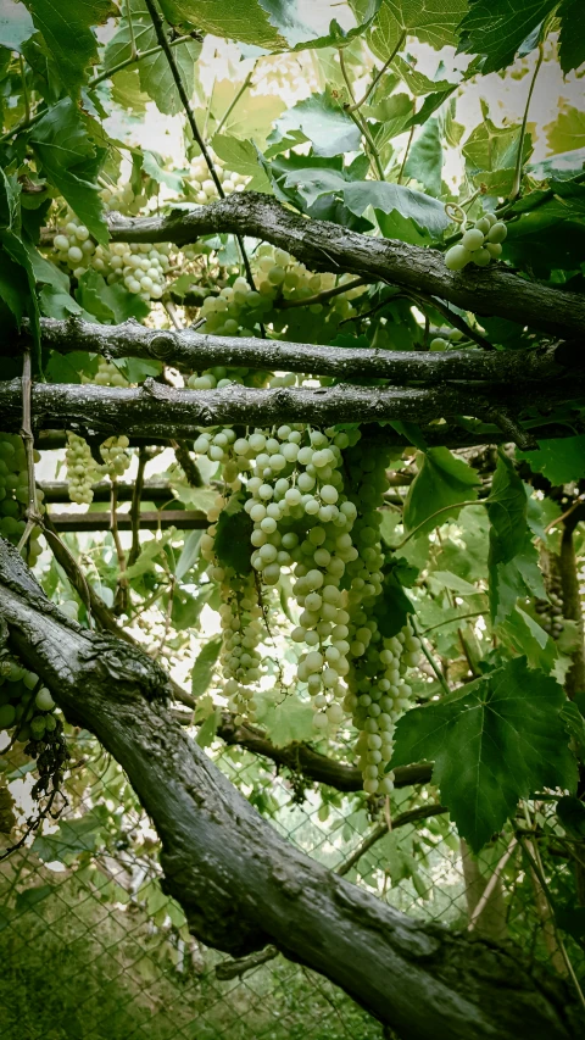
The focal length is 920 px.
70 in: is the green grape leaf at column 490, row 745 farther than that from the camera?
No

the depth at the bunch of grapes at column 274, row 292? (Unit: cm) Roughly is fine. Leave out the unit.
85

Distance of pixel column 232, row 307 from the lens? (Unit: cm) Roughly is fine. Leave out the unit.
85

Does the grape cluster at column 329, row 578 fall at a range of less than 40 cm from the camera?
No

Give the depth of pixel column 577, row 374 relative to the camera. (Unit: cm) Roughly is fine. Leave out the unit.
66

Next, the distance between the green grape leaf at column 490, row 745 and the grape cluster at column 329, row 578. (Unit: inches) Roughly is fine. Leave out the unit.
8

